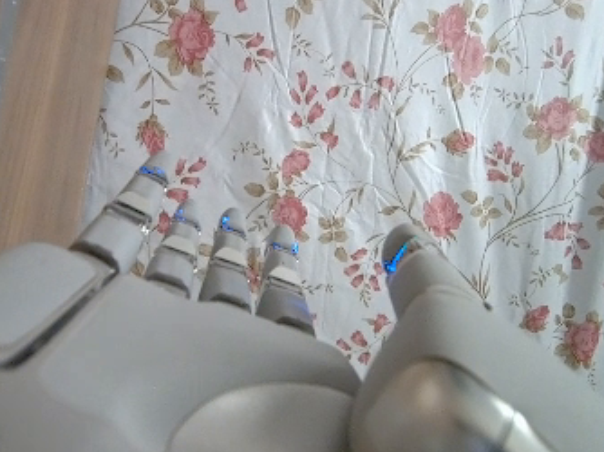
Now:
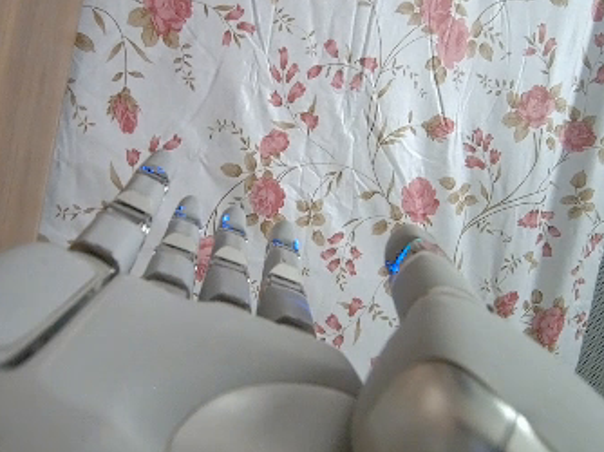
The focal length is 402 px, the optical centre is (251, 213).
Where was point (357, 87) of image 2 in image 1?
[375, 106]
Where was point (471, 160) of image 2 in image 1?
[493, 173]
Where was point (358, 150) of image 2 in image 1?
[378, 167]
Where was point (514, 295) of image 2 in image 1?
[544, 309]
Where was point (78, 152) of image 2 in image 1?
[109, 177]
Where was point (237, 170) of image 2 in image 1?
[260, 190]
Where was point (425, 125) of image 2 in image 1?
[445, 140]
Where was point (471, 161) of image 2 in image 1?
[493, 175]
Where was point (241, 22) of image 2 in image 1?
[261, 49]
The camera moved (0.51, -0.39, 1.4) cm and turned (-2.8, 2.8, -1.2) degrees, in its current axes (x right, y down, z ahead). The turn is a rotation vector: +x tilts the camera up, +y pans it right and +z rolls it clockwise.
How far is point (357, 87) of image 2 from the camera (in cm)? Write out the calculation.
In image 1: (375, 106)
Lens distortion: small, but non-square pixels can throw off triangulation
Depth ≈ 54.0 cm
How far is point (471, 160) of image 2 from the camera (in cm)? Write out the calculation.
In image 1: (493, 173)
Lens distortion: small
With the camera's turn undone = (493, 173) rotated by (2.8, -2.8, 1.2) degrees = (469, 159)
Shift in x = 469 - 471 = -2 px, too small to triangulate
Depth ≈ 59.1 cm
